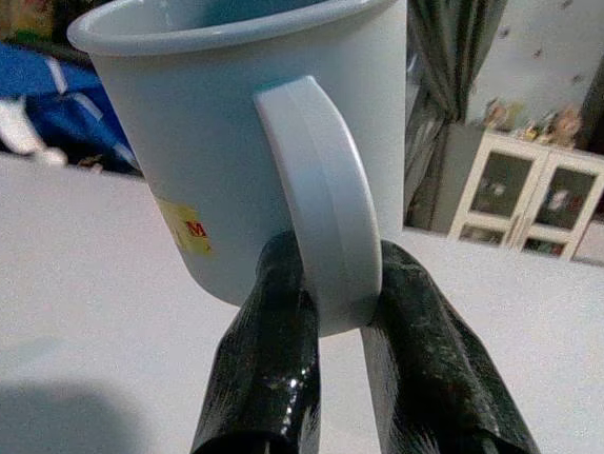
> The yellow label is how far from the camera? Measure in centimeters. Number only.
11.8
